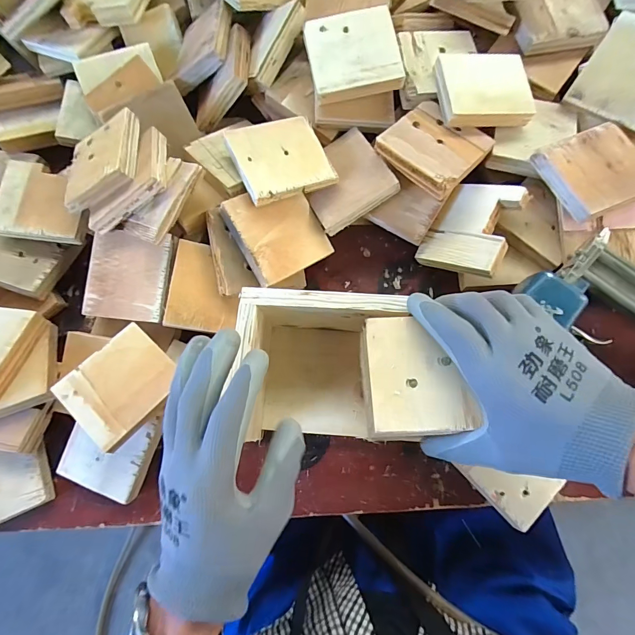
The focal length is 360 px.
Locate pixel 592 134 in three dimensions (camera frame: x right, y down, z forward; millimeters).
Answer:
(272, -181, 358)

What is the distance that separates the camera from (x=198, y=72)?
0.413 metres

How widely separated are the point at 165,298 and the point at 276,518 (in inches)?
8.90

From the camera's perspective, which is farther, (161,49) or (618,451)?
(161,49)

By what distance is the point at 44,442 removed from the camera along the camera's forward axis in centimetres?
36.3

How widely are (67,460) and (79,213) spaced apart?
0.250m

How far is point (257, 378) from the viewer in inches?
9.57

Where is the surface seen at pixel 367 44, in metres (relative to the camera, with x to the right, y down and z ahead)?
(0.051, -0.280, 0.372)

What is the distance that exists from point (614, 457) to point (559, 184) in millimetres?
258

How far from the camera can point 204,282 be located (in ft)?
1.184

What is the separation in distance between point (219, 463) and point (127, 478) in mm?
176

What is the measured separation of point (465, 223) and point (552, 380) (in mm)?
201

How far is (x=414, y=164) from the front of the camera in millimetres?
348

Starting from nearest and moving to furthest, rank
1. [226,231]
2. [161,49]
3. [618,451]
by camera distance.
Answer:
[618,451], [226,231], [161,49]

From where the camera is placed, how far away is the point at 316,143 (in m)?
0.375

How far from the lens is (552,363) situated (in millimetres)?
230

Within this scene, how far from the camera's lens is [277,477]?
0.801 ft

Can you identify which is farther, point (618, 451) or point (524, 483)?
point (524, 483)

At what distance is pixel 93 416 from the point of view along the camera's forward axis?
0.319 m

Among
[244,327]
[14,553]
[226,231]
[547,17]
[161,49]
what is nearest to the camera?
[244,327]

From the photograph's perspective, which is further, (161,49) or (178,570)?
(161,49)

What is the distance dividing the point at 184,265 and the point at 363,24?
0.309 m

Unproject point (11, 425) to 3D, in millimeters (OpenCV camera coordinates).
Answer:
(-292, 103, 346)
